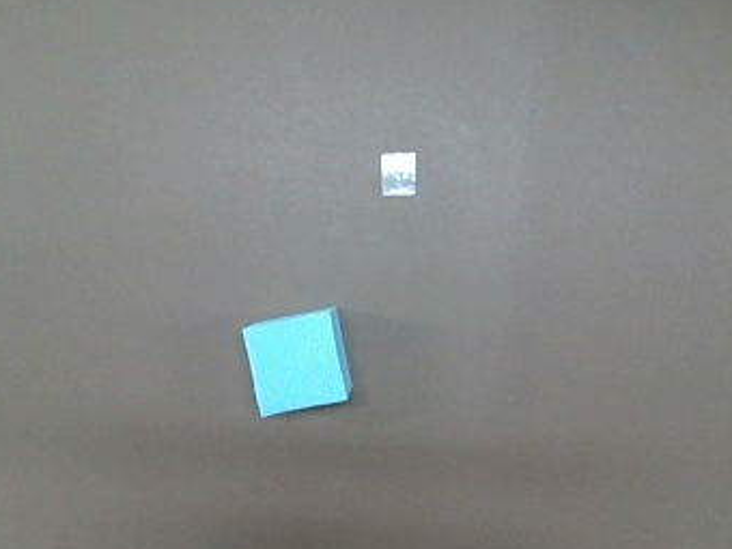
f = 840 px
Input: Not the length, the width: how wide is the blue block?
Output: About 6.2 centimetres across.
